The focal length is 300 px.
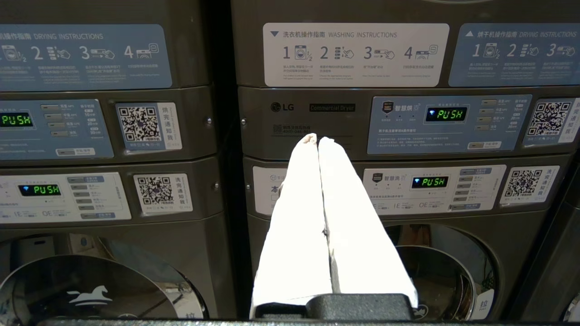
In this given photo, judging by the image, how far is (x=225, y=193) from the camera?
62.8cm

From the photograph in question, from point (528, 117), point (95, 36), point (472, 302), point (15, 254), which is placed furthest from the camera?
point (472, 302)

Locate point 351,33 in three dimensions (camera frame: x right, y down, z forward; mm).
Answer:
(93, -202, 450)

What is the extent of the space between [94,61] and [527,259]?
100.6 cm

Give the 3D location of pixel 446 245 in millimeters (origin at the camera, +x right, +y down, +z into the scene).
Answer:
(347, 179, 655)

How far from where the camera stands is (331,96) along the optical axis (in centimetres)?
49.1

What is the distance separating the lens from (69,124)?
0.493 m

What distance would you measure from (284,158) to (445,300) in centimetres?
58.1

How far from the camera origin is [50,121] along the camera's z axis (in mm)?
488

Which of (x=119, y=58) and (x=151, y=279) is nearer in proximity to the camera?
(x=119, y=58)

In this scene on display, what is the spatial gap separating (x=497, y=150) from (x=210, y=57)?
1.802 ft

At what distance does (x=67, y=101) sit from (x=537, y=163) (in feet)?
2.808

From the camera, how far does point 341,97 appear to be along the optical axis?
1.614 feet

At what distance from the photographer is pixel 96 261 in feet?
2.117

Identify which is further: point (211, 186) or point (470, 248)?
point (470, 248)

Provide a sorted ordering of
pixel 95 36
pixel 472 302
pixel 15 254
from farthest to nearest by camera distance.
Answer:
pixel 472 302
pixel 15 254
pixel 95 36

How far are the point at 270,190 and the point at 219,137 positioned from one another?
0.142m

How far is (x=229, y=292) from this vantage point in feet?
2.381

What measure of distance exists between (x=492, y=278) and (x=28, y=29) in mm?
1033

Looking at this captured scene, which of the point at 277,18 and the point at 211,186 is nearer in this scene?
the point at 277,18

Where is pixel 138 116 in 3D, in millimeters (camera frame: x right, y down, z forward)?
(-260, -84, 504)

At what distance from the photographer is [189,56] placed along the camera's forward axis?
0.481 metres

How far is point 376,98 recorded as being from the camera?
493 millimetres
